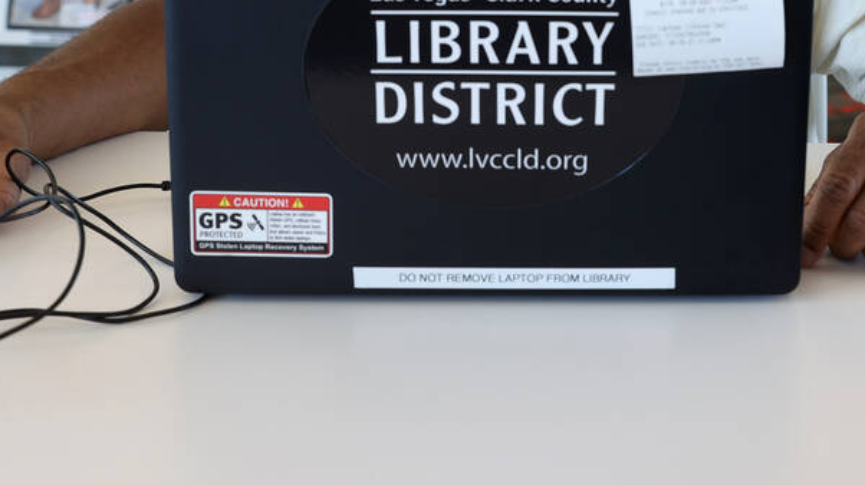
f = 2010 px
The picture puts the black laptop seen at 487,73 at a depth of 43.3 inches.
